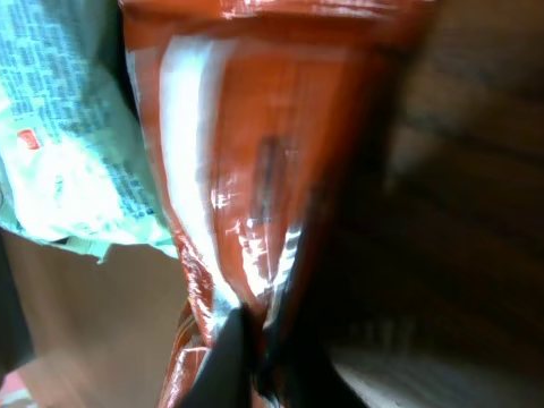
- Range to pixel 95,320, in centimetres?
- 20.4cm.
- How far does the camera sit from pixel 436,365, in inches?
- 2.9in.
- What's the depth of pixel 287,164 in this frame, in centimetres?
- 6.5cm.
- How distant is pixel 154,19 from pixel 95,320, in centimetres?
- 18.6cm.
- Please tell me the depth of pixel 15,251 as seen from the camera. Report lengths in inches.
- 11.4in.
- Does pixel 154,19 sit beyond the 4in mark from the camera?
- No.
